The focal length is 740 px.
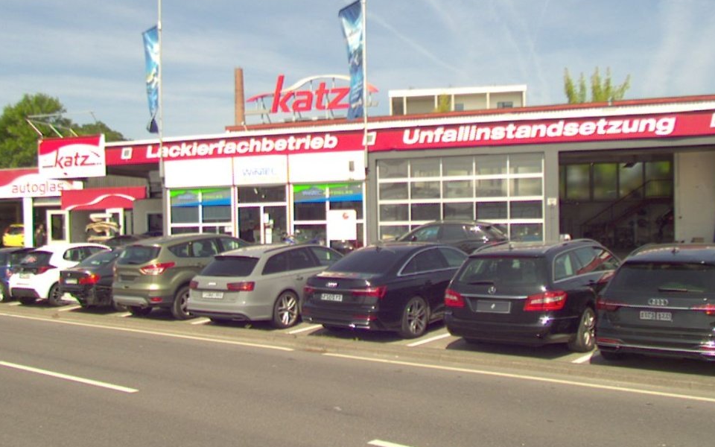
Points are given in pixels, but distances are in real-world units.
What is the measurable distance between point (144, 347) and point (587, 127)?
53.5 feet

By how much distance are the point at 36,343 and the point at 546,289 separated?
757 centimetres

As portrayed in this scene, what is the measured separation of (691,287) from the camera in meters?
8.72

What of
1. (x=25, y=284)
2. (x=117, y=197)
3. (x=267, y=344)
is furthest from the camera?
(x=117, y=197)

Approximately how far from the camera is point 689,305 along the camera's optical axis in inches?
336

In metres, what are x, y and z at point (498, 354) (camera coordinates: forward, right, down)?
(9.66, 1.78, 1.64)

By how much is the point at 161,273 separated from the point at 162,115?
1355 cm

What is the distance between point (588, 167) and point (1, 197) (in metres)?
31.8

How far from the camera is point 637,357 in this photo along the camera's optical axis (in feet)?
30.2

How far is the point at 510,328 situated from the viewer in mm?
9971

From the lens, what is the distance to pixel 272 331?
12.2 meters

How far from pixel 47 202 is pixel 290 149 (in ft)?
67.8

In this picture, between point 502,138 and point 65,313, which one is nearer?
point 65,313

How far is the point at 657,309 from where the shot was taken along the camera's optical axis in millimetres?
8829

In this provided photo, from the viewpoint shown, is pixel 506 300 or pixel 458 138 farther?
pixel 458 138

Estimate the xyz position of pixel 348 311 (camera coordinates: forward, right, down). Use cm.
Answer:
(1163, -16, 133)

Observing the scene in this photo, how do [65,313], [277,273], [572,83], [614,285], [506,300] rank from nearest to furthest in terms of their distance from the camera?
[614,285], [506,300], [277,273], [65,313], [572,83]

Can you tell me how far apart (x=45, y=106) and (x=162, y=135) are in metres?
29.1

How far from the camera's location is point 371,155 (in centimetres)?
2456

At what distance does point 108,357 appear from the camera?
32.3 feet

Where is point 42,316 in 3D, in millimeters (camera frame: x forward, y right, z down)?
(15862, -6974, 2003)

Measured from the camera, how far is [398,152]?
79.8ft

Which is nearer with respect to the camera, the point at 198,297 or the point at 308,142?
the point at 198,297
